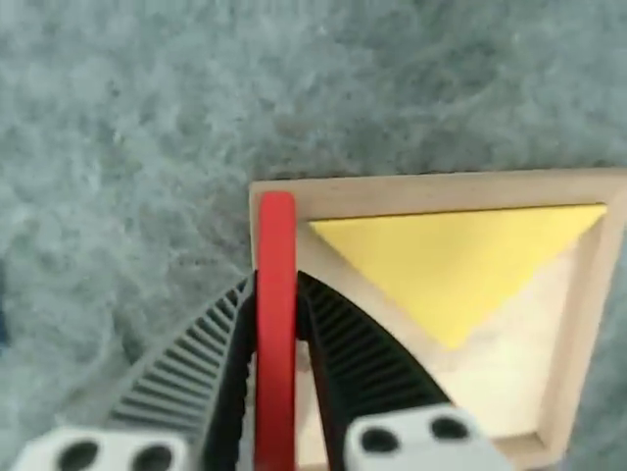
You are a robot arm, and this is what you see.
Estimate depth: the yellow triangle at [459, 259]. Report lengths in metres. Somewhere near 0.134 meters.
